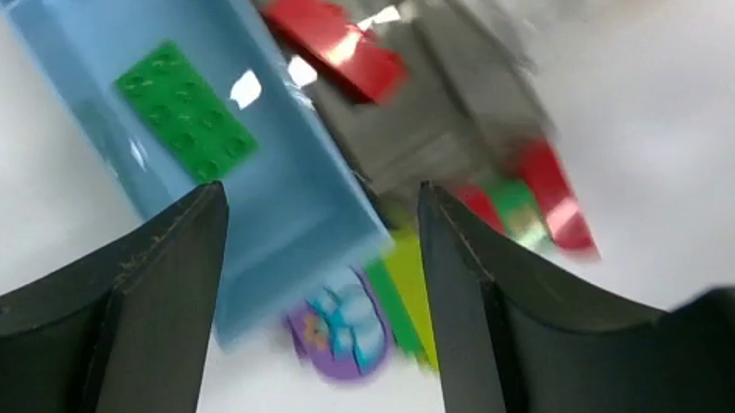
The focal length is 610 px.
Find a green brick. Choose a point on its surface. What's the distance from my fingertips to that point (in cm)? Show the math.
Where the fingertips would meet: pixel (320, 199), depth ≈ 14.9 cm
Green brick: pixel (163, 87), depth ≈ 27.2 cm
Forward = object depth − fingertip depth = 27.2 − 14.9 = 12.3 cm
Right of the fingertips ≈ -7.5 cm
Down from the fingertips ≈ -3.5 cm
Straight-line distance = √(forward² + right² + down²) = √(12.3² + (-7.5)² + (-3.5)²) = 14.8 cm
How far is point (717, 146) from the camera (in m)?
0.336
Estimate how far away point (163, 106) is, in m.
0.271
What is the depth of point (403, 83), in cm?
30.4
